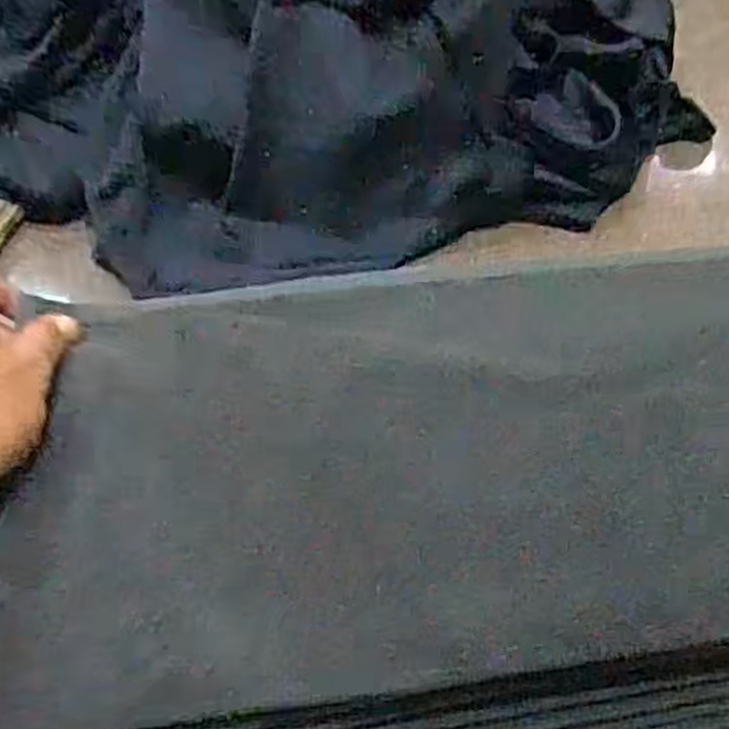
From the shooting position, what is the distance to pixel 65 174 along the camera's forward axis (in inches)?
38.36

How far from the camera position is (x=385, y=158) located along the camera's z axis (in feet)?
2.925

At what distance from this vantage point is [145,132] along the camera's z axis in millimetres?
941

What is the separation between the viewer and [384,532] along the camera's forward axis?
51.5 centimetres

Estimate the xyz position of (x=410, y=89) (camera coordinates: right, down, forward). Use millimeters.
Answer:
(57, -270, 878)

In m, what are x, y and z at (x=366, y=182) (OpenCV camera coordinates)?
(0.011, -0.182, 0.896)

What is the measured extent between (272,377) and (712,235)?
0.630 m

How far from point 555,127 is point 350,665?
63.7cm

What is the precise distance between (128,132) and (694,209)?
2.050 feet

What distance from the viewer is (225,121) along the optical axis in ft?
3.040

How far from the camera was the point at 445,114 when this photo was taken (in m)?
0.877

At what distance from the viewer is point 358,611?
0.513m

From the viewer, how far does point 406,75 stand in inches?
34.58

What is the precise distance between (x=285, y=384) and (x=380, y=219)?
0.424m

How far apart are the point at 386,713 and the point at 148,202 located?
62.5 cm

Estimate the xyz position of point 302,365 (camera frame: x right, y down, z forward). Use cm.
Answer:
(-3.3, 0.4, 50.2)

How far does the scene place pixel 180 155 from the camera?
3.057 ft

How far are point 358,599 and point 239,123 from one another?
0.579m
